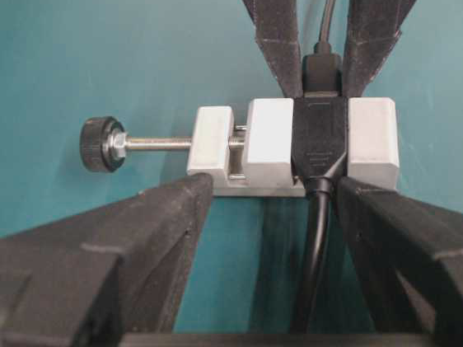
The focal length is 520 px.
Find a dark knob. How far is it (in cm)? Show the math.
Pixel: (97, 157)
Opposite edges: (102, 117), (102, 171)
Size in the image = 171 - 117 = 54 px
Actual size ≈ 1.8 cm
Distance = focal length · actual size / size in the image = 520 · 1.8 / 54 = 17.3 cm
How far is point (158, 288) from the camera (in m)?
0.125
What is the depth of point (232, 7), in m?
0.225
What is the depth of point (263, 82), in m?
0.202
